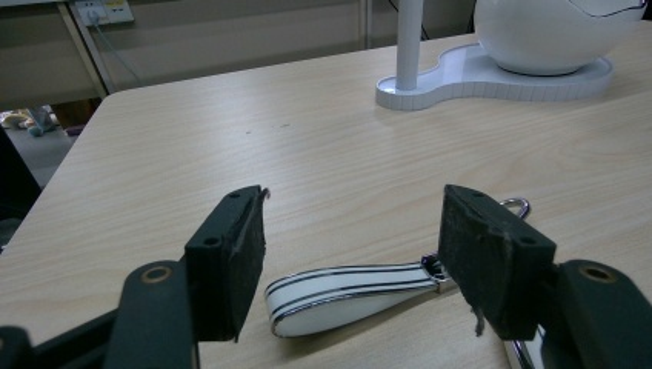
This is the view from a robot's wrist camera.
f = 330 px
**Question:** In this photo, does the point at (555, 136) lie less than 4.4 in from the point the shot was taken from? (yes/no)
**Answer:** No

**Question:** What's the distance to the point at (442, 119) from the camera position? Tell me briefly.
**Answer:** Roughly 11.7 in.

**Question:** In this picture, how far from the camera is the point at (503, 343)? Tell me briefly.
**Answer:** About 5.0 in from the camera.

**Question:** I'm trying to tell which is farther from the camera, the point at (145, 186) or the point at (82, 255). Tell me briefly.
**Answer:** the point at (145, 186)

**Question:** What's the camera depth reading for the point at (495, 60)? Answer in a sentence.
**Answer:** It's roughly 13.2 in from the lens.

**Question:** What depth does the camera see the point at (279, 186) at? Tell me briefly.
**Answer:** Roughly 8.9 in.

